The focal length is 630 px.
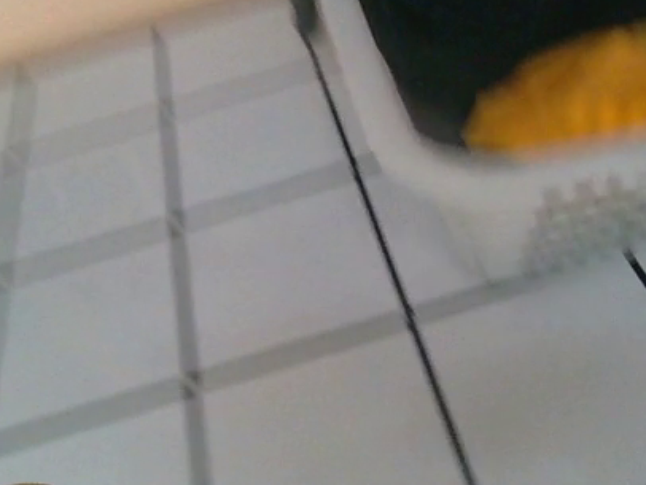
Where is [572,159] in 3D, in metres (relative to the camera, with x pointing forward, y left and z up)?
(0.167, -0.067, 0.022)

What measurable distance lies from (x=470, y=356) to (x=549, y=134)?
0.311ft

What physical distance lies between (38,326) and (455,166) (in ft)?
0.763

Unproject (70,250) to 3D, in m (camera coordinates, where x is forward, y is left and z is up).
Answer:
(0.342, 0.134, -0.005)

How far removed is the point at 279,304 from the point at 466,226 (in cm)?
10.2

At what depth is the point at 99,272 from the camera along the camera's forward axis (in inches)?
12.89

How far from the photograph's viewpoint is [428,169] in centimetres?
17.7

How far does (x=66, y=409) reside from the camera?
0.910 ft

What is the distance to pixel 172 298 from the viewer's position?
12.03 inches

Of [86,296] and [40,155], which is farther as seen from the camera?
[40,155]

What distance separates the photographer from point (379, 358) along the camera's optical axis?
0.855 ft

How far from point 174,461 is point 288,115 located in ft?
0.690

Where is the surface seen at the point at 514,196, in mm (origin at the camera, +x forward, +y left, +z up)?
(169, -52, 12)

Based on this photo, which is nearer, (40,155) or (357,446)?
(357,446)

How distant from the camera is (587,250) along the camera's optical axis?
0.253 metres

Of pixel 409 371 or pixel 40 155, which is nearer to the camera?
pixel 409 371

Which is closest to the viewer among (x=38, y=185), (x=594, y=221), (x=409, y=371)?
(x=594, y=221)

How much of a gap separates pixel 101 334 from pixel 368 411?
0.448ft

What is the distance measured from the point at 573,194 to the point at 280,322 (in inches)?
5.96

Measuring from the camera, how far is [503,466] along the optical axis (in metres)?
0.220

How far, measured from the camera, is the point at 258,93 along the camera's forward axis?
398mm

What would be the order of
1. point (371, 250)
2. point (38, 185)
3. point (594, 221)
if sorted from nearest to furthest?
point (594, 221) < point (371, 250) < point (38, 185)

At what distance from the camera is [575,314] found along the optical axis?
0.833ft
